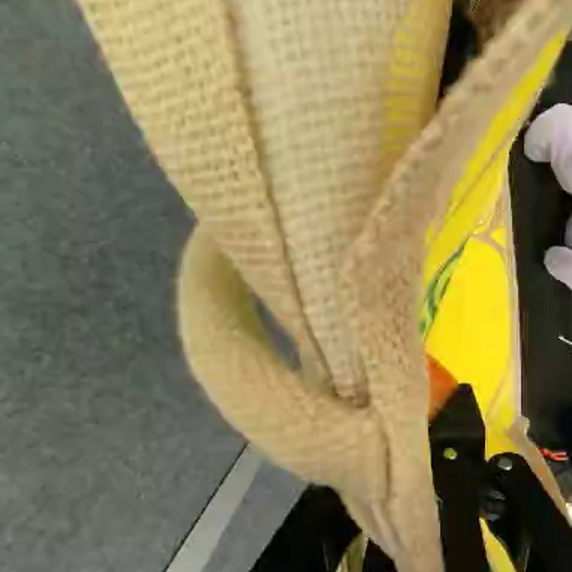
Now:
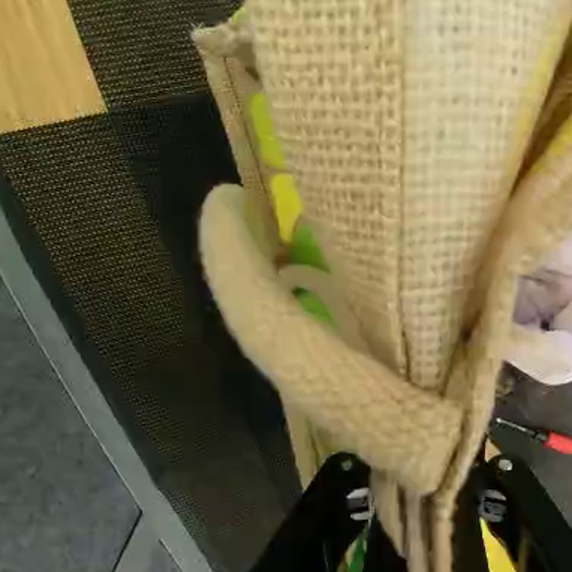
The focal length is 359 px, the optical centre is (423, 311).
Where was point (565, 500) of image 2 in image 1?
out of view
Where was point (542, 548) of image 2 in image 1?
on the gripper
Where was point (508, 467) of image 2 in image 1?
on the gripper
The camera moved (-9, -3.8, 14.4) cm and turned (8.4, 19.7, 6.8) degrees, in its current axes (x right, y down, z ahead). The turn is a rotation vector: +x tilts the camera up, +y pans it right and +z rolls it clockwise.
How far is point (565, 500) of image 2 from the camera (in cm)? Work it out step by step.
In image 1: out of view, so can't triangulate
Depth: about 68.9 cm
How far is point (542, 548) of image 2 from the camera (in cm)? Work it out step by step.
In image 1: it moves with the camera, so can't triangulate
Depth: about 9.7 cm
